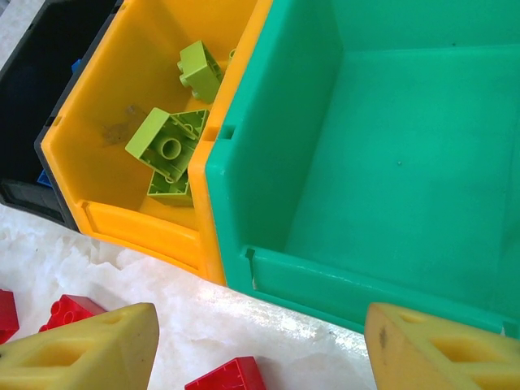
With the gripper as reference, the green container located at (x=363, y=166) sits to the right.
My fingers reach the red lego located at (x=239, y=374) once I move 0.010 m left, 0.065 m down and 0.029 m forward.
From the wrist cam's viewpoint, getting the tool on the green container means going up.
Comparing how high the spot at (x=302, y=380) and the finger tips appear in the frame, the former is lower.
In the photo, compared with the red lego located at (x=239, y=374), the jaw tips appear higher.
